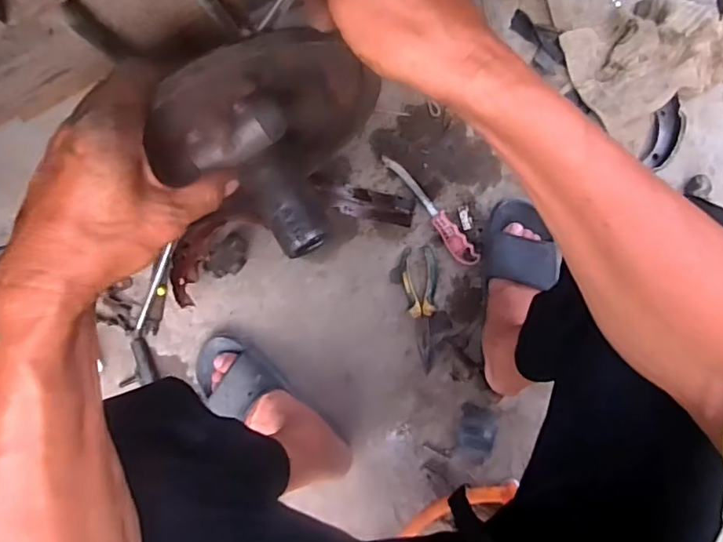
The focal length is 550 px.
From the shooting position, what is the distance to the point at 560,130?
27.0cm

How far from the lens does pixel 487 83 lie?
0.269 meters

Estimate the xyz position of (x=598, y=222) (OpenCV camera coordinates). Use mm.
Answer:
(126, -26, 283)

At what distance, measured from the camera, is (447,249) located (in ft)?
2.777

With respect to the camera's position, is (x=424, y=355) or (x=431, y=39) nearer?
(x=431, y=39)

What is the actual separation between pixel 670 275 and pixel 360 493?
70.0cm

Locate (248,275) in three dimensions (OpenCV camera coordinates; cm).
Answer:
(-16.9, 0.8, 86.8)

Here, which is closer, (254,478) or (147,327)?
(254,478)

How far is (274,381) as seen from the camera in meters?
0.834

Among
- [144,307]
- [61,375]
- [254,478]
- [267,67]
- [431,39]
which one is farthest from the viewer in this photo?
[144,307]

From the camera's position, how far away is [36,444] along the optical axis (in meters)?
0.313

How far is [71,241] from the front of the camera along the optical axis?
0.322 metres

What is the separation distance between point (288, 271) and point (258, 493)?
0.380 meters

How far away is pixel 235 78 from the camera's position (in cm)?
35.2

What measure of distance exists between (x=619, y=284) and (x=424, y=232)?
560mm

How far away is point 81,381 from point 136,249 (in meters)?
0.083

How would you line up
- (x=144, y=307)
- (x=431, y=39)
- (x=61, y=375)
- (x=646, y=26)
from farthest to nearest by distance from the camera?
(x=144, y=307) → (x=646, y=26) → (x=61, y=375) → (x=431, y=39)

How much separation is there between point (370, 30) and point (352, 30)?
0.037ft

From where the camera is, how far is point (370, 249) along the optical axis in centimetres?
86.6

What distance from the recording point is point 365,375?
0.850m

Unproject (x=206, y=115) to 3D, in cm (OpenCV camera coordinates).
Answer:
(-9.4, -9.5, 35.4)

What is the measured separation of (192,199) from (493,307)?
0.526 meters
